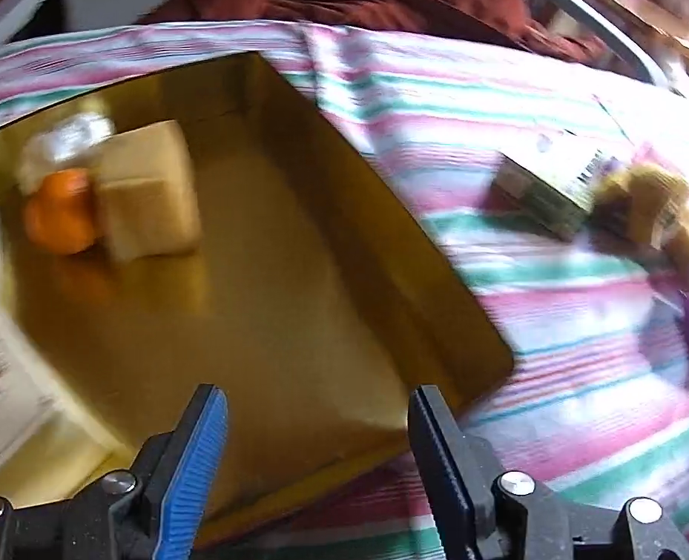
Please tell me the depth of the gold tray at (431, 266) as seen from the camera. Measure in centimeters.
21.5 centimeters

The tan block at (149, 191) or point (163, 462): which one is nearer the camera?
point (163, 462)

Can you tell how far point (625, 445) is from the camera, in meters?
0.209 meters

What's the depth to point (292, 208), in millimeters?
277 millimeters

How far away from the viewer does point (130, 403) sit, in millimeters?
194 millimeters

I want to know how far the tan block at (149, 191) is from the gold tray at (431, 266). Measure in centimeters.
14.7 centimeters

